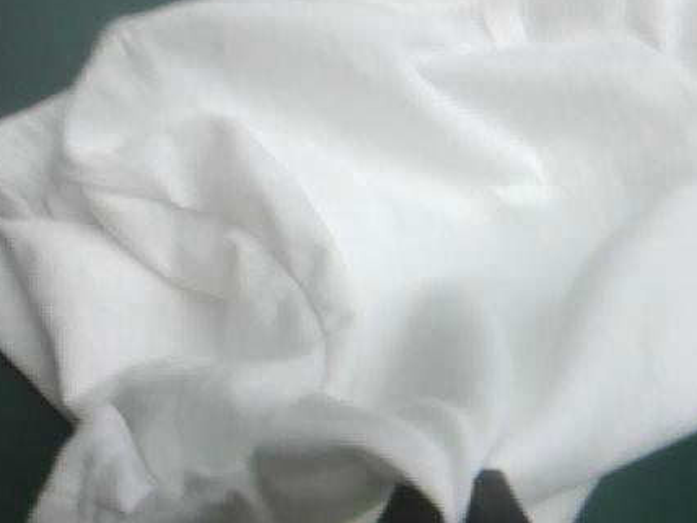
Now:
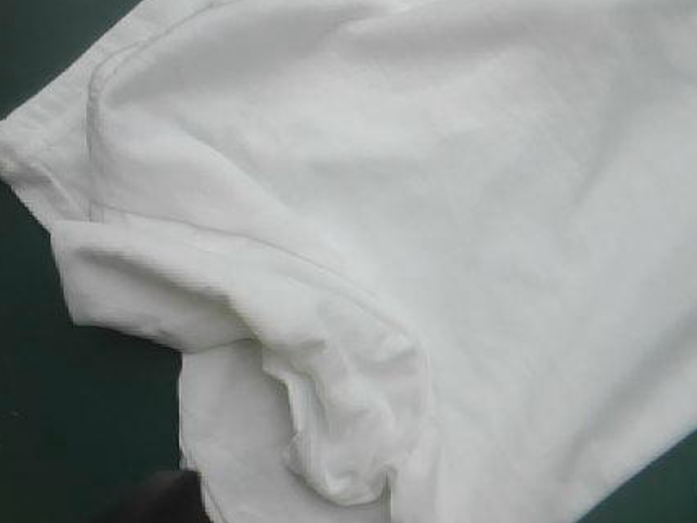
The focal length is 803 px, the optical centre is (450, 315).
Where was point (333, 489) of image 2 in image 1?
out of view
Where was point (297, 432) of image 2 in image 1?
out of view
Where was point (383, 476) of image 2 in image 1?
out of view
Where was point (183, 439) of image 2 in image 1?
out of view
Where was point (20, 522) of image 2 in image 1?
out of view
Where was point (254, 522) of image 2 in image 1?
out of view
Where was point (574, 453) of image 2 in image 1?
out of view
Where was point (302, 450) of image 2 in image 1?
out of view
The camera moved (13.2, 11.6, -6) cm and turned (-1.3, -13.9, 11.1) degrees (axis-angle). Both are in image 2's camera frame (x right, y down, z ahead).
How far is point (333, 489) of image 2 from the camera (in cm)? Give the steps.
Same point in image 1: out of view, so can't triangulate
Estimated depth ≈ 32.3 cm
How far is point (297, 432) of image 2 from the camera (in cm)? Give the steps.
Same point in image 1: out of view, so can't triangulate
Estimated depth ≈ 32.2 cm
